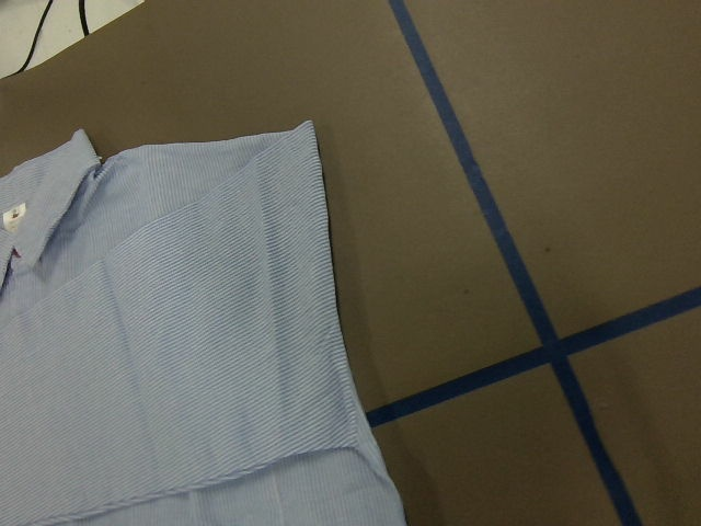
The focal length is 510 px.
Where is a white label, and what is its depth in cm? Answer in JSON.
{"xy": [13, 216], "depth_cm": 43.6}
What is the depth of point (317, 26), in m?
0.393
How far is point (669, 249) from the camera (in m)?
0.292
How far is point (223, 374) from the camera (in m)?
0.347
